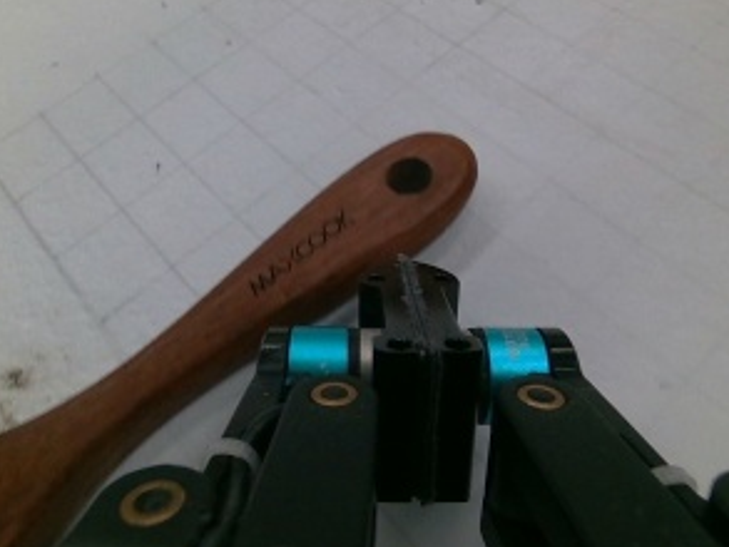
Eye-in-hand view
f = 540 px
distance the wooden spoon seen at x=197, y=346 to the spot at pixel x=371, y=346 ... 35 mm.
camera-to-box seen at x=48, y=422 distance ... Not in the image.
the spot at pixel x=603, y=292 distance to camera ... 116 mm.
